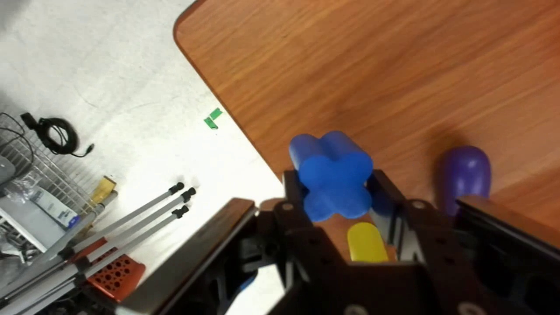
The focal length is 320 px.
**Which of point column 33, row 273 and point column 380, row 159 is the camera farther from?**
It would be point column 33, row 273.

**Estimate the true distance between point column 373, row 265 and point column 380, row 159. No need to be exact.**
approx 20 cm

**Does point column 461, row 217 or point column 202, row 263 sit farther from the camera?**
Point column 461, row 217 is more distant.

